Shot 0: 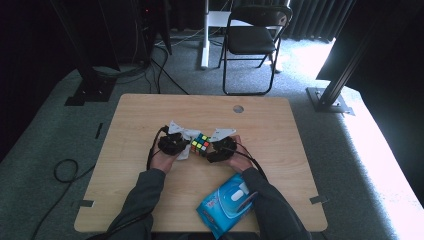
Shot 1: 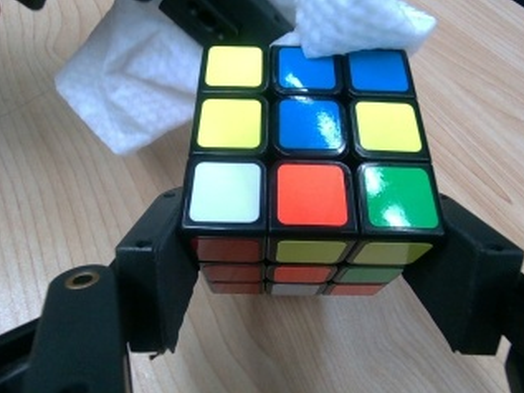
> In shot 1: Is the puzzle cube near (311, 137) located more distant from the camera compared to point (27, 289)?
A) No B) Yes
A) No
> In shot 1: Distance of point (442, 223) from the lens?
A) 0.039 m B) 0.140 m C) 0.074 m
C) 0.074 m
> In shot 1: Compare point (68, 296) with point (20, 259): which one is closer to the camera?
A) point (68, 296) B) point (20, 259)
A) point (68, 296)
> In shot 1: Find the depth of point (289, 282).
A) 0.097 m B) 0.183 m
A) 0.097 m
